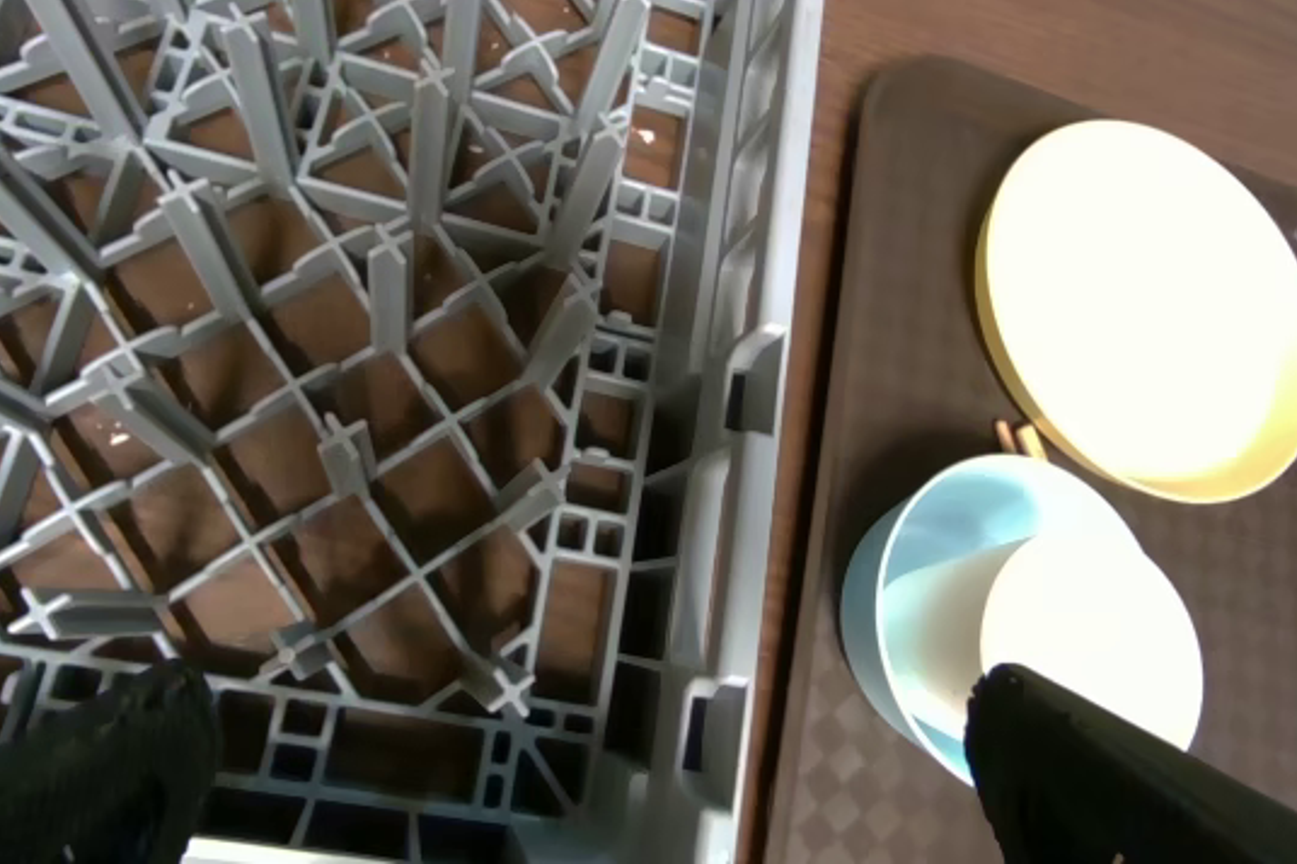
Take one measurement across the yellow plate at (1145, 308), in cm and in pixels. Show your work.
Actual size ~ 18.0 cm
Edge pixels: (1010, 175), (1294, 459)
Size in the image = sqrt((1294 - 1010)**2 + (459 - 175)**2) = 402 px
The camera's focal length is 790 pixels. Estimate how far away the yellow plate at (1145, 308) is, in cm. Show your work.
Depth = focal length * actual size / size in the image = 790 * 18.0 / 402 = 35.4 cm
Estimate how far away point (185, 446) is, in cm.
24.8
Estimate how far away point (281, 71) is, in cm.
29.7
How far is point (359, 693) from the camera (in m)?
0.262
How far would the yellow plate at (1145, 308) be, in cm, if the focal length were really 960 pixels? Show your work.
Depth = focal length * actual size / size in the image = 960 * 18.0 / 402 = 43.0 cm
